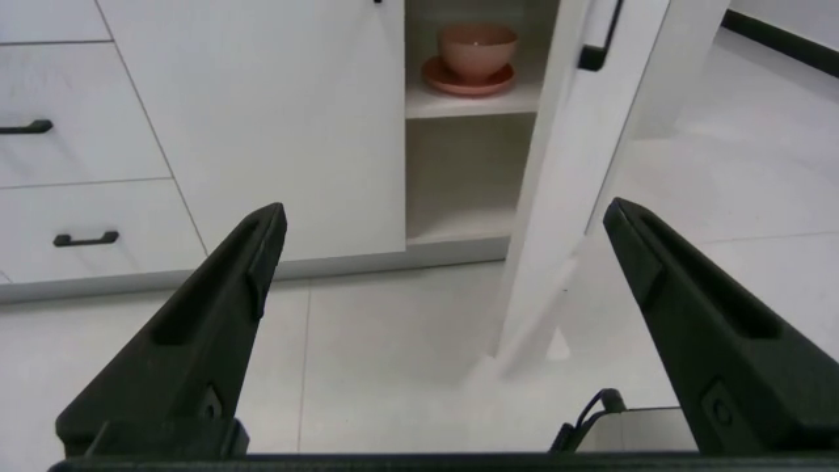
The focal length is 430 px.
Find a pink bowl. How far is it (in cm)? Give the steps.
Location: (477, 47)
Opposite edges: (439, 53), (513, 53)
Size in pixels = 513 - 439 = 74 px
True size ≈ 12.7 cm
Distance from the camera = focal length × true size / size in pixels = 430 × 12.7 / 74 = 73.8 cm
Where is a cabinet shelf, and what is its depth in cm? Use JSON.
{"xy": [451, 106], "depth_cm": 72.0}
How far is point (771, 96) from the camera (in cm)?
169.7
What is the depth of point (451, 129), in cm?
114.5
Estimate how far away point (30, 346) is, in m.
0.81
